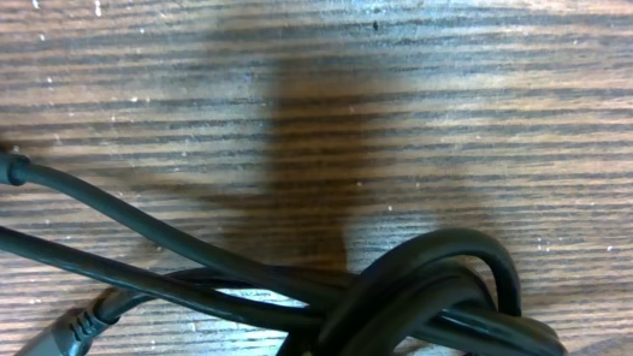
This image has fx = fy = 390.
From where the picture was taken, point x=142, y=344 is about 0.111 m away.
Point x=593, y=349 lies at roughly 0.110 m from the camera.
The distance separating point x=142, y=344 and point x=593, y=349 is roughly 0.132 m.
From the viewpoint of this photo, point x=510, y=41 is 0.088 m away.
